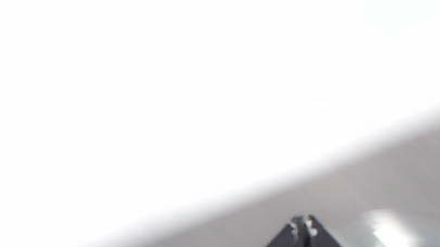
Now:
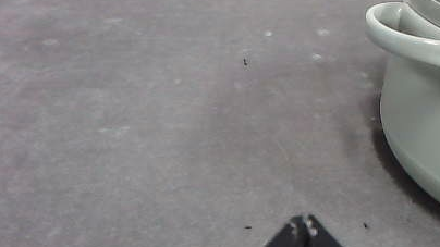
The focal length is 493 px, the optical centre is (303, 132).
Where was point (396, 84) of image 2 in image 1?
out of view
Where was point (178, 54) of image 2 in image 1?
out of view
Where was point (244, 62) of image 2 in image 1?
out of view
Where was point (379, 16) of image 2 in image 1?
out of view
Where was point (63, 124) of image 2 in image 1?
out of view
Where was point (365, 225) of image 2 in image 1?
out of view
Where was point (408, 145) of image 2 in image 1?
out of view
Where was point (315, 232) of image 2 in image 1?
on the gripper
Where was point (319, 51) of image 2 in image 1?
out of view
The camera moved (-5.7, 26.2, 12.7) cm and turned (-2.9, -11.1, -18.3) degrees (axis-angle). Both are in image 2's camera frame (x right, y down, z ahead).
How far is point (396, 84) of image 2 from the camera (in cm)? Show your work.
Match in image 1: out of view, so can't triangulate
Estimated depth ≈ 31.3 cm
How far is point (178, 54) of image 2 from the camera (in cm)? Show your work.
Match in image 1: out of view, so can't triangulate
Estimated depth ≈ 52.7 cm
